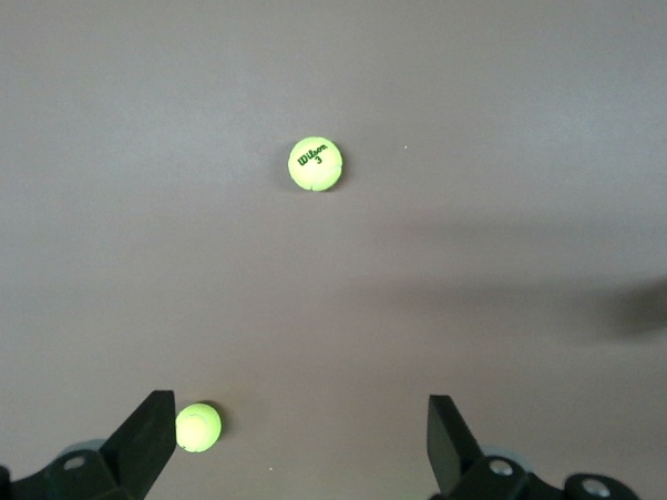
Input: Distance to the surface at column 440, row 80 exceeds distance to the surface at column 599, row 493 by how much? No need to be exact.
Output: 47 centimeters
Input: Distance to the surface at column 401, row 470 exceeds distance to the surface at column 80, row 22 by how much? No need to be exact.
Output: 10 centimeters
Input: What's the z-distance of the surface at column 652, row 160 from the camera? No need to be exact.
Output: 58 centimeters
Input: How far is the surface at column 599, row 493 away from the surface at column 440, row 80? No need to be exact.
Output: 55 centimeters
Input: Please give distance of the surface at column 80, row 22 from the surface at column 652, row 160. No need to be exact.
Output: 78 centimeters
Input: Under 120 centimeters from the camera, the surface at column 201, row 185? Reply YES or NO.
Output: YES
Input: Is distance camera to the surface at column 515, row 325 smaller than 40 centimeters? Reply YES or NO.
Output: NO
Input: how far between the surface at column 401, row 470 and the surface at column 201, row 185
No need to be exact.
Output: 53 centimeters
